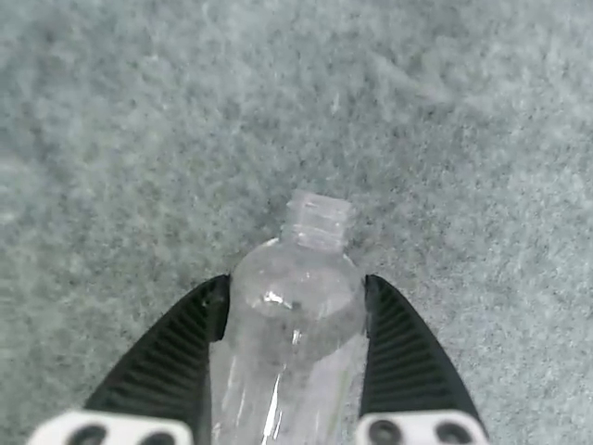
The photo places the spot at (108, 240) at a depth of 126 mm.
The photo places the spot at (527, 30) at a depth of 151 mm.
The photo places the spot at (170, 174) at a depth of 127 mm.
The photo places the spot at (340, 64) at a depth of 134 mm.
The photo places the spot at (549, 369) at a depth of 189 mm.
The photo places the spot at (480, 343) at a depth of 175 mm.
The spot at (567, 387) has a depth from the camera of 195 mm.
